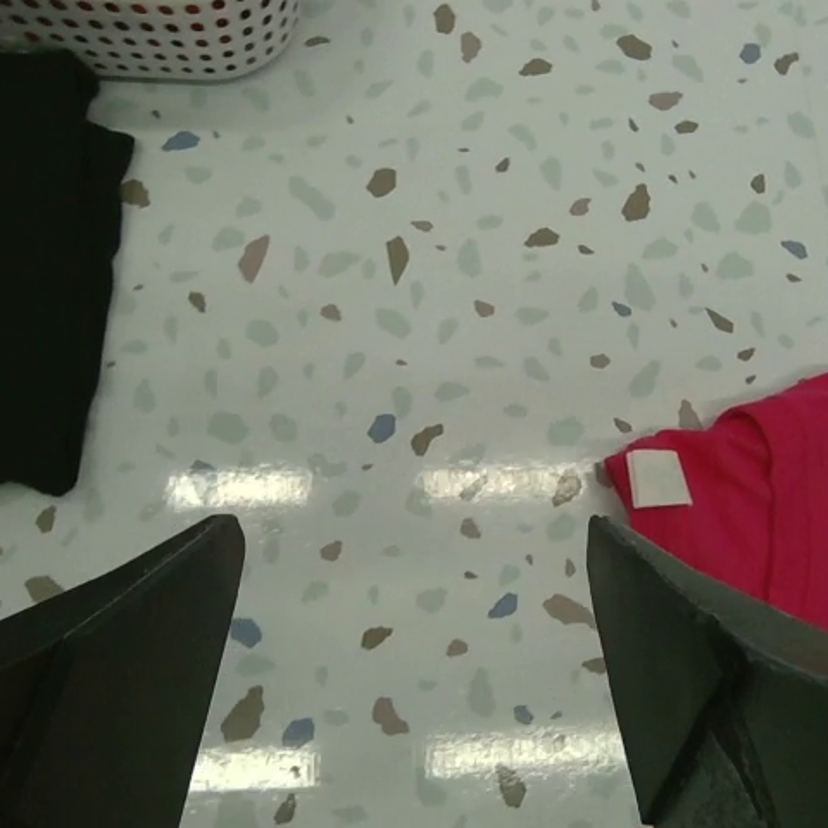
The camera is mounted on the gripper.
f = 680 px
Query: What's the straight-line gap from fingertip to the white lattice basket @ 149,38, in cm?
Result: 30.0 centimetres
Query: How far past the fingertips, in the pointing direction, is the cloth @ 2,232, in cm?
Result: 20.0 centimetres
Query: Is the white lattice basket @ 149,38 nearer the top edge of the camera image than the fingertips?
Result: yes
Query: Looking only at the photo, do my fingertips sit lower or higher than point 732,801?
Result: higher
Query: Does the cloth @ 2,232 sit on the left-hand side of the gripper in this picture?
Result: yes
